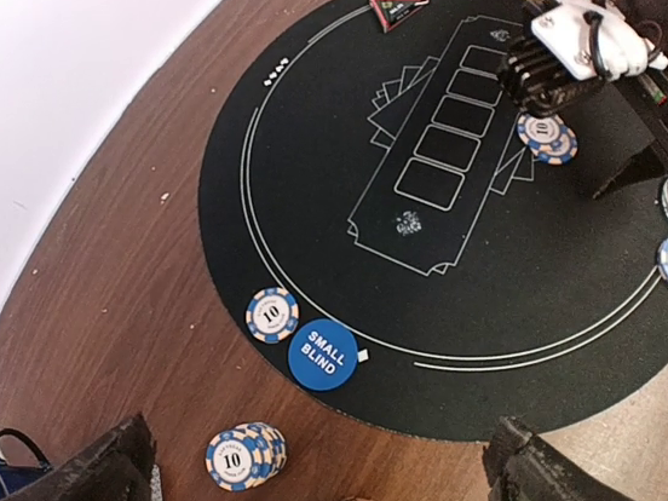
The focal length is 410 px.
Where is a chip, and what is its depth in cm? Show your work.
Pixel: (272, 309)
Edges: (272, 288), (272, 343)
Span in pixels = 343 − 288 = 55 px
Real span ≈ 4.0 cm
Depth = focal length × real span / span in pixels = 410 × 4.0 / 55 = 29.8 cm
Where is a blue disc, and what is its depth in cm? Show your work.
Pixel: (323, 347)
Edges: (298, 380), (348, 330)
Span in pixels = √((348 − 298)² + (380 − 330)²) = 71 px
Real span ≈ 4.8 cm
Depth = focal length × real span / span in pixels = 410 × 4.8 / 71 = 27.7 cm
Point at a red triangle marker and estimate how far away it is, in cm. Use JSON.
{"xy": [393, 9], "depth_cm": 38.5}
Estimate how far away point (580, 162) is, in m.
0.260
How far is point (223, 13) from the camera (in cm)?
51.0
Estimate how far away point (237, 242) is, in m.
0.330
